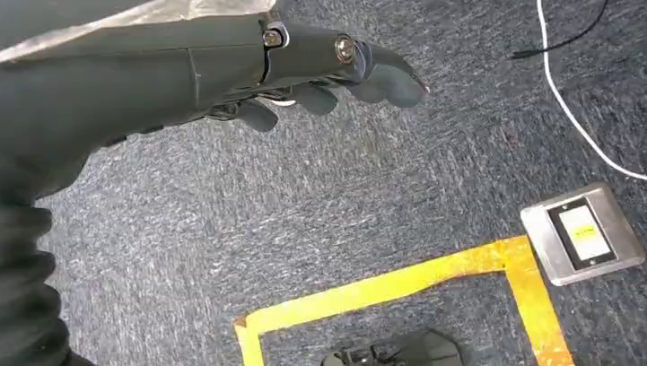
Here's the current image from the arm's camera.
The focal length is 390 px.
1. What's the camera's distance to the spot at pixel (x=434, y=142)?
Roughly 615 mm.
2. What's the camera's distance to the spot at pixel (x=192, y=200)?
Roughly 797 mm.
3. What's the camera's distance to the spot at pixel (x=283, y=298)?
Roughly 668 mm.
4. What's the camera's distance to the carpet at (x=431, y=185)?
Roughly 604 mm.
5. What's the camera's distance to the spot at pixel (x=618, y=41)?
Roughly 546 mm.
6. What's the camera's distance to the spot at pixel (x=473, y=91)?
Roughly 607 mm.
